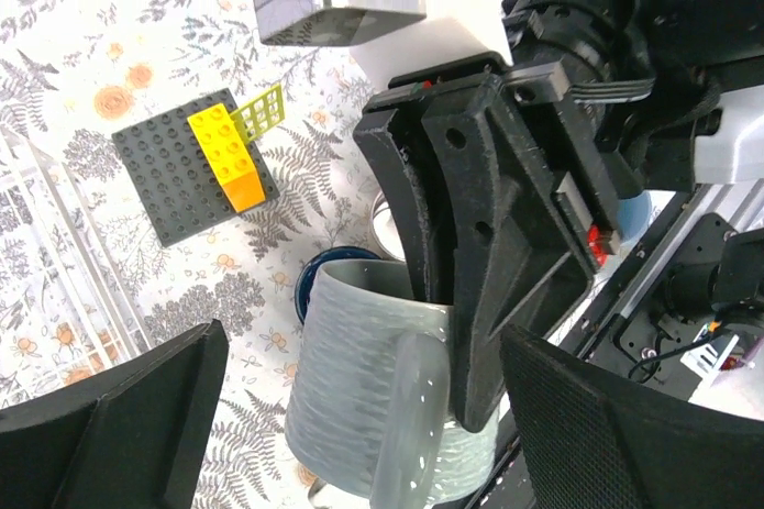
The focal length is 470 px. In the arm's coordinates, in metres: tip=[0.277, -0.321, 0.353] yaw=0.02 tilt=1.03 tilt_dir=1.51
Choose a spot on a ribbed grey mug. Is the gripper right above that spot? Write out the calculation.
Ribbed grey mug: pixel (371, 406)
Where the gripper would land: (349, 330)
Error right in the picture ~ 0.008 m
Error up in the picture ~ -0.029 m
Picture right, in the arm's axes = (cos(yaw), sin(yaw)) = (cos(0.02), sin(0.02)) = (1.000, 0.020)
Picture up, in the arm's axes = (-sin(yaw), cos(yaw)) = (-0.020, 1.000)
Move = error right * picture right + error up * picture up = 0.008 * (1.000, 0.020) + (-0.029) * (-0.020, 1.000) = (0.009, -0.029) m
Target = tip + move = (0.277, -0.321) + (0.009, -0.029) = (0.286, -0.350) m
Distance to move = sqrt(0.009**2 + (-0.029)**2) = 0.030 m
Lined up (within 0.02 m)? 0.030 >= 0.02, so no
